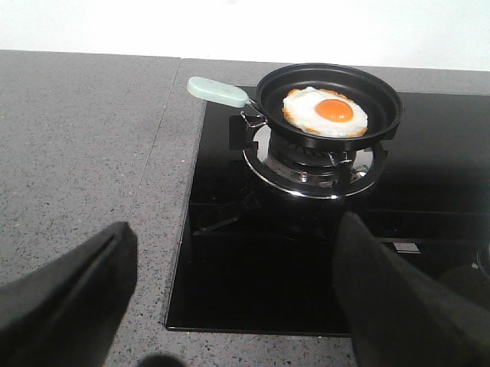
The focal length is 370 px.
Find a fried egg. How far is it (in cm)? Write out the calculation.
Location: (322, 112)
Endpoints: (284, 105), (366, 120)
Span in the image = √((366 - 284)² + (120 - 105)²) = 83 px
True span ≈ 9.4 cm
Distance from the camera = focal length · true span / span in the image = 370 · 9.4 / 83 = 41.9 cm
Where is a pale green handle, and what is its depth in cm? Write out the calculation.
Location: (208, 89)
Endpoints: (188, 84), (248, 100)
Span in the image = √((248 - 188)² + (100 - 84)²) = 62 px
True span ≈ 6.4 cm
Distance from the camera = focal length · true span / span in the image = 370 · 6.4 / 62 = 38.2 cm
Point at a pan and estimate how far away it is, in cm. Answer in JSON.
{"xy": [366, 89], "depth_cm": 46.5}
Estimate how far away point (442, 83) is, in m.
0.66
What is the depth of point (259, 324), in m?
0.31
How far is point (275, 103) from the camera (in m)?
0.45
